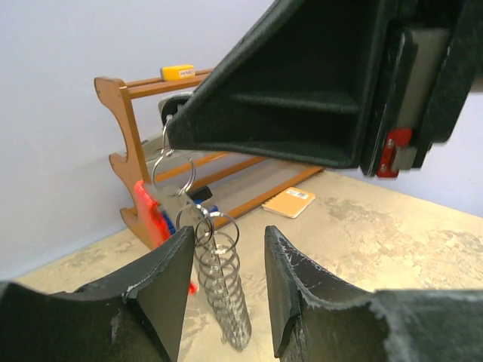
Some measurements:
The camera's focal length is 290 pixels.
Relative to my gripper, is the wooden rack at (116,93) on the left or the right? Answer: left
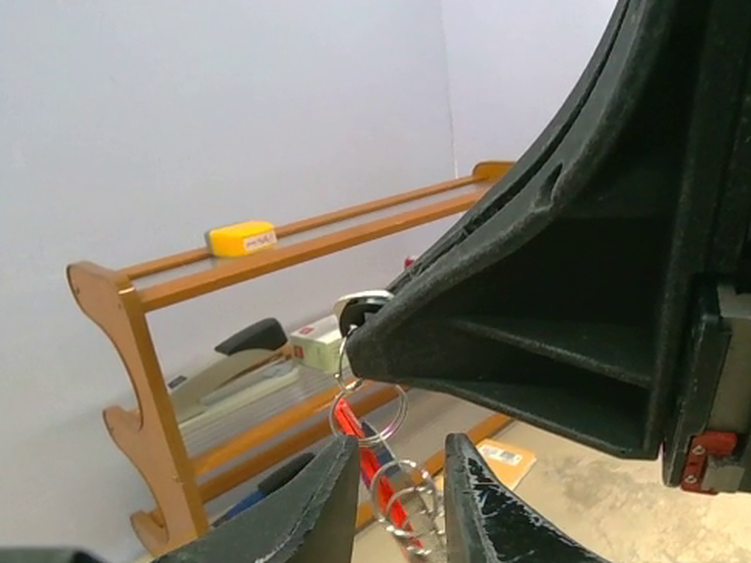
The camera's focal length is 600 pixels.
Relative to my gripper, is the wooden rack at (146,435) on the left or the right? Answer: left
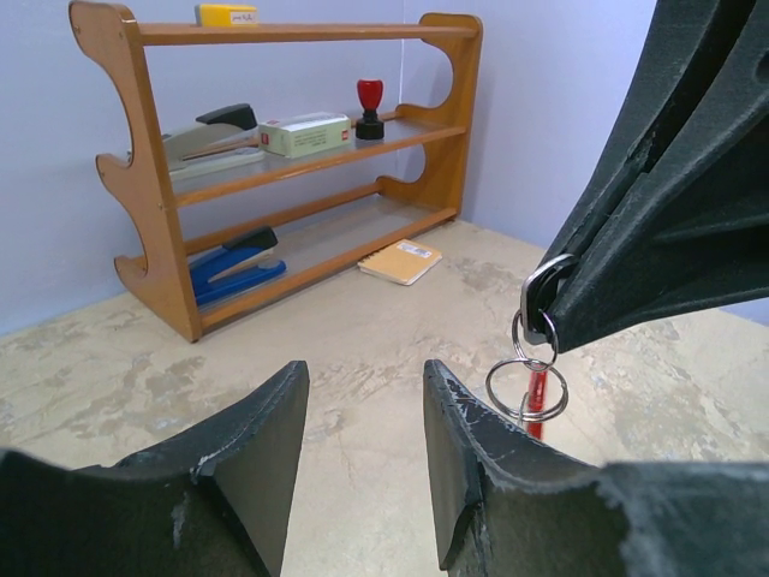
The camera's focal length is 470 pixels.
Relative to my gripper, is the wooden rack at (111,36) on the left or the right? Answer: left
